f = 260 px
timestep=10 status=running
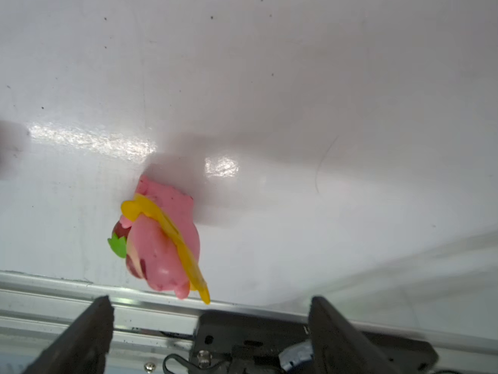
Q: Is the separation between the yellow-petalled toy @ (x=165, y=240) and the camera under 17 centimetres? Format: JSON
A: {"result": true}
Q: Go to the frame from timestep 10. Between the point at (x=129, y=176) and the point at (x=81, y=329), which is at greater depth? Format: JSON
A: {"result": "point at (x=129, y=176)"}
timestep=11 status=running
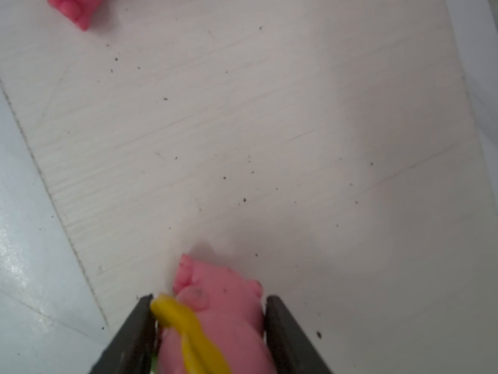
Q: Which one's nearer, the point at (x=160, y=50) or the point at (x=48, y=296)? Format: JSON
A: {"result": "point at (x=160, y=50)"}
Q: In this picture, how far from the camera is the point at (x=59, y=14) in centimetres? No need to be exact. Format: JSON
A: {"result_cm": 8}
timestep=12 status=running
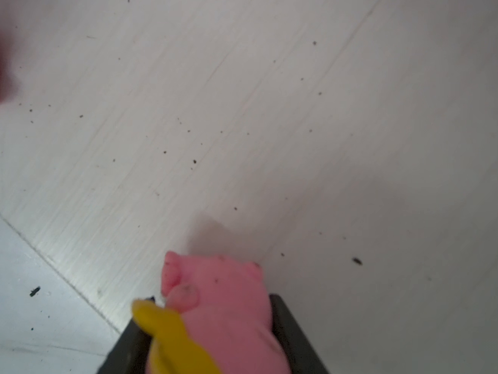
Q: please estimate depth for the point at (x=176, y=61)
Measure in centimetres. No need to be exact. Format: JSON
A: {"result_cm": 10}
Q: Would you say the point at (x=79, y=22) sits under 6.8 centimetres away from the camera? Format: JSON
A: {"result": false}
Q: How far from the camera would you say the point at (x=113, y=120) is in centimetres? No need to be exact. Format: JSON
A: {"result_cm": 10}
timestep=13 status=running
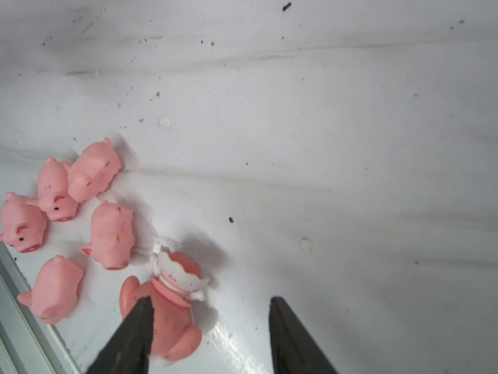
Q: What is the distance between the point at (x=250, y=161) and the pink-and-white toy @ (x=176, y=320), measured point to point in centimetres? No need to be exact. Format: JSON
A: {"result_cm": 11}
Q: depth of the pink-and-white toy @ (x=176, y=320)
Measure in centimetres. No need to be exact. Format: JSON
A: {"result_cm": 15}
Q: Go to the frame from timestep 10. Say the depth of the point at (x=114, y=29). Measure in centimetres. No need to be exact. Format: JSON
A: {"result_cm": 11}
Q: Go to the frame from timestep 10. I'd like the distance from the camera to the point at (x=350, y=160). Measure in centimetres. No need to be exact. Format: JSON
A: {"result_cm": 16}
